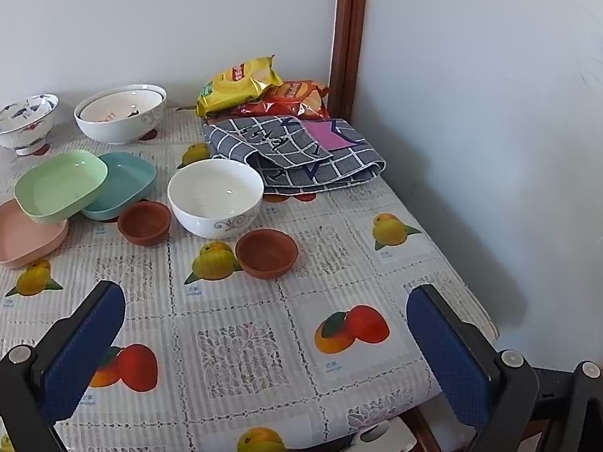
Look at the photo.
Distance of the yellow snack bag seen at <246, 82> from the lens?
63.6 cm

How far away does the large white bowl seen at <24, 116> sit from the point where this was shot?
61.4 cm

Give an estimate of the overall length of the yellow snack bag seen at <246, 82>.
16.6 cm

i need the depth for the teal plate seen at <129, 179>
51.3 cm

